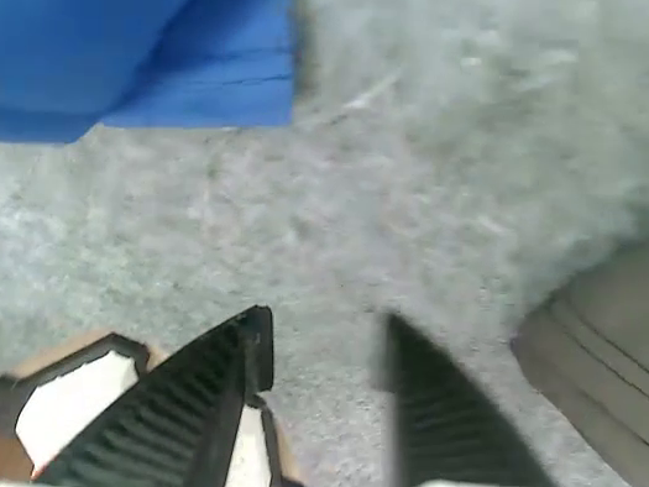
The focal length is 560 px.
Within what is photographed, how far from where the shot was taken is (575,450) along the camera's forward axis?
235 millimetres

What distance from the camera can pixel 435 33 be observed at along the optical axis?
14.8 centimetres

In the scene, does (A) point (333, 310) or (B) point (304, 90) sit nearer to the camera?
(B) point (304, 90)

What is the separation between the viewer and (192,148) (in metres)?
0.171

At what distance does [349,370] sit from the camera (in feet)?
0.716

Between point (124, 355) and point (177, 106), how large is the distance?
0.372 ft

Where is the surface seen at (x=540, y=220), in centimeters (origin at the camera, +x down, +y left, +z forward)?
(-0.7, -6.7, 17.5)

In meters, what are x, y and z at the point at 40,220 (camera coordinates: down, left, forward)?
(-0.008, 0.098, 0.190)

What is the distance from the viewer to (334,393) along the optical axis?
0.742 ft

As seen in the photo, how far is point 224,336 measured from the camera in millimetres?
122

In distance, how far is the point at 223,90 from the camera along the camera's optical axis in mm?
151

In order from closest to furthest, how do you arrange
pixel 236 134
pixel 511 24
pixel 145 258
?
1. pixel 511 24
2. pixel 236 134
3. pixel 145 258

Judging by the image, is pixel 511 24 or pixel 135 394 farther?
pixel 511 24

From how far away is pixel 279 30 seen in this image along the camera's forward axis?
0.144 meters

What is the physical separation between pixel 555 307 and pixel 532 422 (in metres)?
0.070

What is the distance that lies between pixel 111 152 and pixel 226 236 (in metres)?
0.045

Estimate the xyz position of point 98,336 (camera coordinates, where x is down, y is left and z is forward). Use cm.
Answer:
(3.7, 8.9, 22.0)

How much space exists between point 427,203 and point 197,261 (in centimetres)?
8.2

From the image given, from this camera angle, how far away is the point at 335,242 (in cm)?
18.5

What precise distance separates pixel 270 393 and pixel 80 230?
0.321ft

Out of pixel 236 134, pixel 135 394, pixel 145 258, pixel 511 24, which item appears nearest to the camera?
pixel 135 394

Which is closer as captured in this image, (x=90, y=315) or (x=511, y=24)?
(x=511, y=24)

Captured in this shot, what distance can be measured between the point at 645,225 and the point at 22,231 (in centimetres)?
20.5
